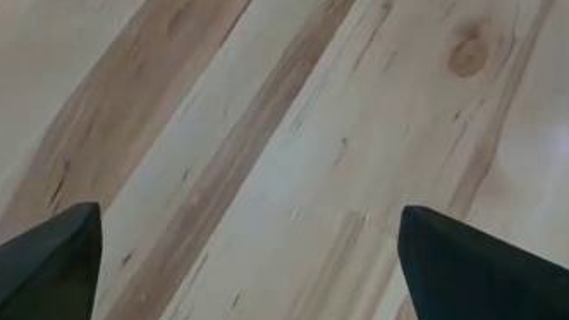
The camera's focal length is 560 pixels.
Prompt: How far away from the viewer does the point at 477,248 sit? A rough figure will do.
Response: 4 in

Prompt: 8 in — is the point at 260,35 closer than that to the camera?
Response: no

Prompt: Between the point at 260,35 and the point at 454,85, what's the distance? A rough figure will do.
Response: 4 in

Prompt: Does the point at 550,40 appear closer to the camera than the point at 193,262 in this picture?
Response: no

